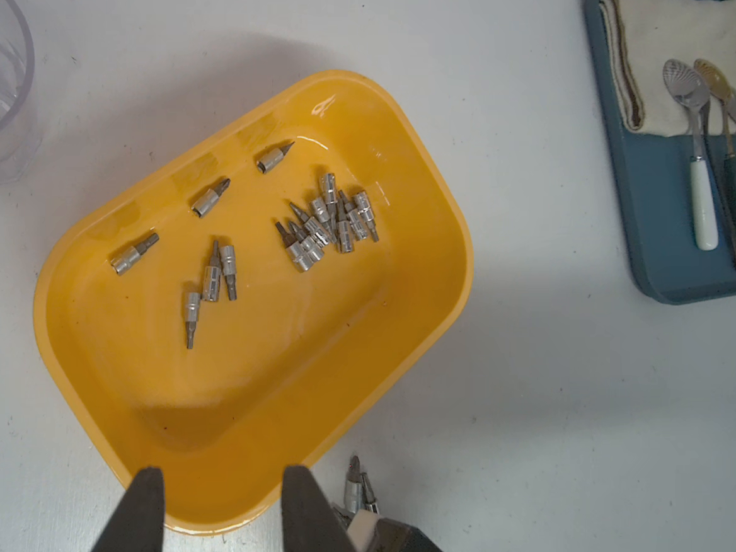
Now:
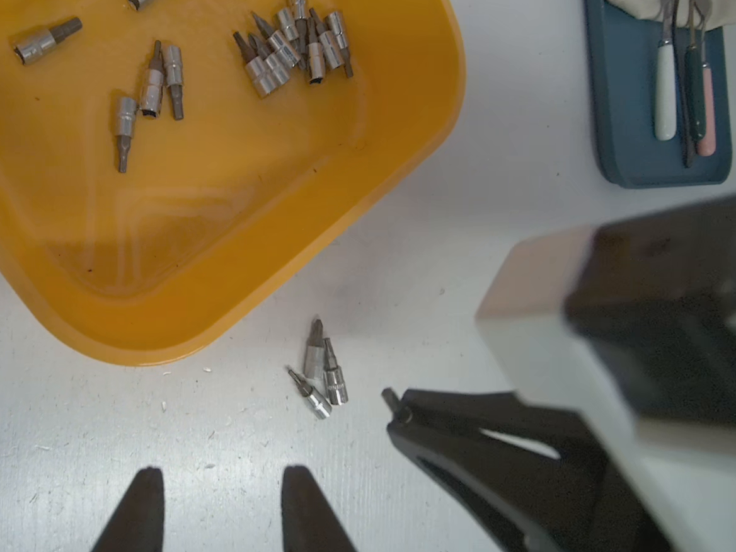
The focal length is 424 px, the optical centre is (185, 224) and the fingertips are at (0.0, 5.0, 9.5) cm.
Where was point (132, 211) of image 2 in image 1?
[197, 377]
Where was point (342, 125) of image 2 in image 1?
[371, 283]
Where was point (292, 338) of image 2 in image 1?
[337, 478]
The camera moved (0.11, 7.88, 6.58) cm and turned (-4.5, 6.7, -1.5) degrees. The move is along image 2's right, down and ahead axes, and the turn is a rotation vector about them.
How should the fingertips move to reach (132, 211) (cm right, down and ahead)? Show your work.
Match in image 1: (197, 377)
Lens distortion: small, but non-square pixels can throw off triangulation
Depth ~ 22.2 cm
Right of the camera = (x - centre x) * depth / focal length = (132 - 185) * 22.2 / 424 = -2.8 cm
Down from the camera = (y - centre y) * depth / focal length = (211 - 224) * 22.2 / 424 = -0.7 cm
From the fingertips = (right, down, depth) - fingertips = (-2.8, -0.7, 22.2) - (0.0, 5.0, 9.5) = (-2.8, -5.7, 12.7) cm
Between the fingers? no
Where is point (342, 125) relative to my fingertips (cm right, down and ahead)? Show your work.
Match in image 1: (371, 283)
Lens distortion: small, but non-square pixels can throw off triangulation
Depth ~ 27.3 cm
Right of the camera ~ 10.1 cm
Down from the camera ~ -6.0 cm
From the fingertips = (right, down, depth) - fingertips = (10.1, -6.0, 27.3) - (0.0, 5.0, 9.5) = (10.1, -11.0, 17.8) cm
Between the fingers? no
